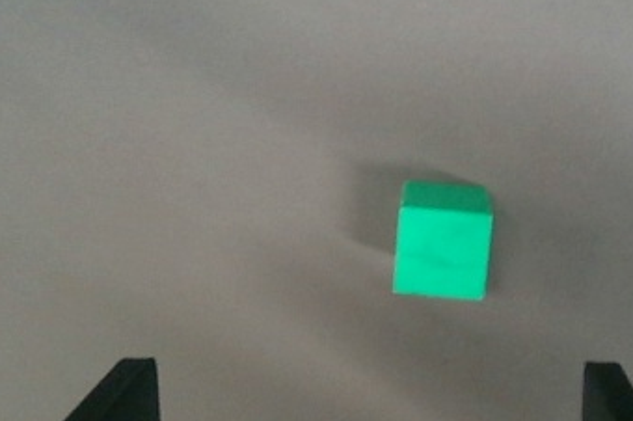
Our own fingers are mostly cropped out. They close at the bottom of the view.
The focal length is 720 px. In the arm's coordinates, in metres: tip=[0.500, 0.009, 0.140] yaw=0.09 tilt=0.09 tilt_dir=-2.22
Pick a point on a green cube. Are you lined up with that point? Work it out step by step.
Green cube: at (442, 243)
Where the gripper would land: (403, 268)
Gap right in the image ~ 0.014 m
Gap up in the image ~ 0.010 m
Image right, in the arm's axes = (cos(yaw), sin(yaw)) = (cos(0.09), sin(0.09)) = (0.996, 0.090)
Image up, in the arm's axes = (-sin(yaw), cos(yaw)) = (-0.090, 0.996)
Move = gap right * image right + gap up * image up = 0.014 * (0.996, 0.090) + 0.010 * (-0.090, 0.996) = (0.013, 0.011) m
Target = tip + move = (0.500, 0.009) + (0.013, 0.011) = (0.513, 0.020) m
Distance to move = sqrt(0.013**2 + 0.011**2) = 0.017 m
Lined up (within 0.02 m)? 0.017 < 0.02, so yes
